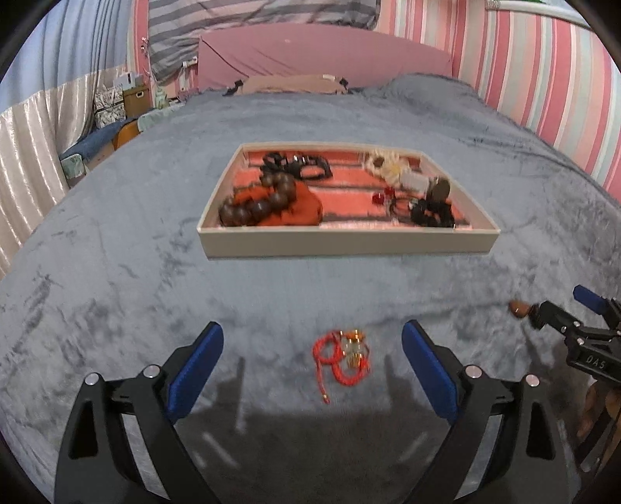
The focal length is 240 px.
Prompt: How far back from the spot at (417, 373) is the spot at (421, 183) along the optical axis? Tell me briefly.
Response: Approximately 20.7 cm.

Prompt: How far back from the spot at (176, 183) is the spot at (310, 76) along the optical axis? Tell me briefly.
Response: Approximately 98.6 cm.

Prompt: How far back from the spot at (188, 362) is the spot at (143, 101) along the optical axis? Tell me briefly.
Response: Approximately 122.4 cm.

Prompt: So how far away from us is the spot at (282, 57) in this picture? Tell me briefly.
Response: That's 125.9 cm.

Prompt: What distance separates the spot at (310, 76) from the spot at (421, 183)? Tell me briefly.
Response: ~152.8 cm

